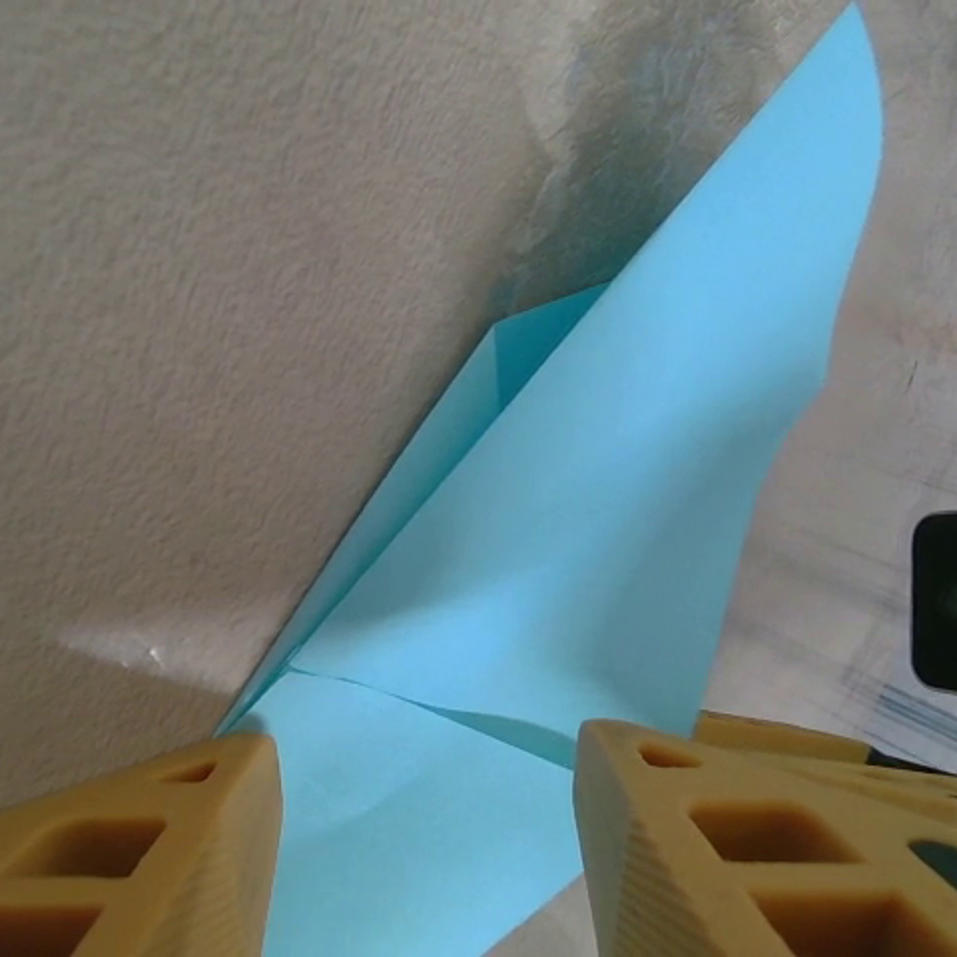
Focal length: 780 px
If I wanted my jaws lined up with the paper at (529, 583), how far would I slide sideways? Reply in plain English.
Compared with the fingertips, the paper at (529, 583) sits off to the side by 1.6 cm to the right.
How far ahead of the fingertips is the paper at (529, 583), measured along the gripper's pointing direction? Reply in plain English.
In the gripper's forward direction, the gap from the tips to the paper at (529, 583) measures 2.7 cm.
